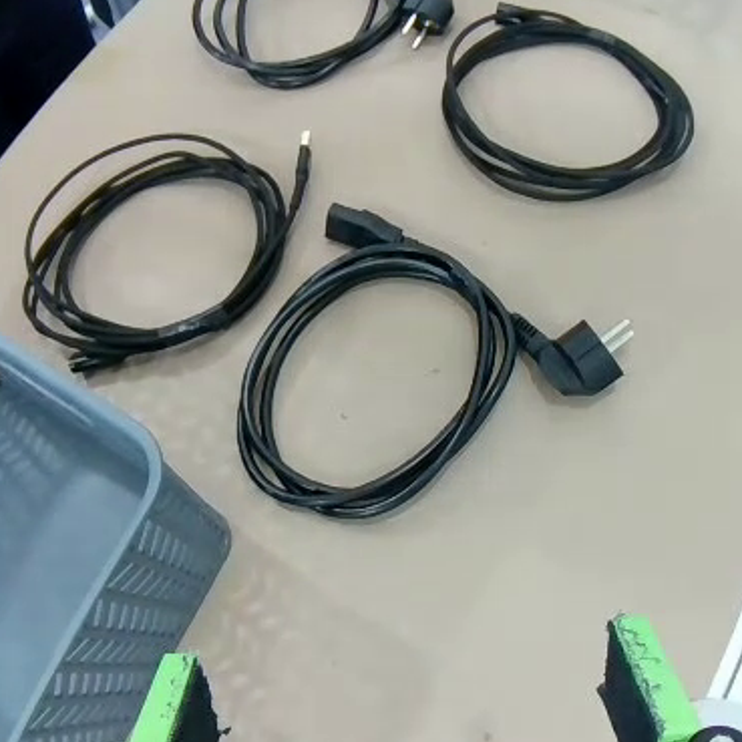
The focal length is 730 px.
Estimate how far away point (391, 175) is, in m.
0.444
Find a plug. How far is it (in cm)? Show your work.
Pixel: (580, 366)
Endpoints: (571, 395), (574, 327)
Span in pixels = √((574 - 571)² + (395 - 327)²) = 68 px
True span ≈ 3.6 cm
Depth = focal length · true span / span in pixels = 730 · 3.6 / 68 = 38.6 cm
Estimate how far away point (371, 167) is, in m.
0.447
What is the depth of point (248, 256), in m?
0.435
